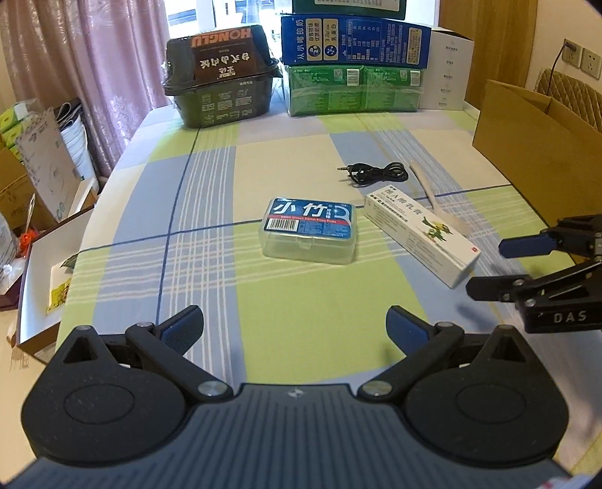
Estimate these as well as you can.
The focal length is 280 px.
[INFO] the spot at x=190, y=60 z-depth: 35.3 cm
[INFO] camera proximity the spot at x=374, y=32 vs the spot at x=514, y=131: the spot at x=514, y=131
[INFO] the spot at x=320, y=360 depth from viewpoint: 18.8 cm
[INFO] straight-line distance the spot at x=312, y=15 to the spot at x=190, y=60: 20.6 cm
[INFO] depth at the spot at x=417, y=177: 33.8 cm
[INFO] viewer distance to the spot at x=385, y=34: 37.4 cm
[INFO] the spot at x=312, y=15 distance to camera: 34.1 cm
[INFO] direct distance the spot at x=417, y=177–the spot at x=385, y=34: 28.0 cm
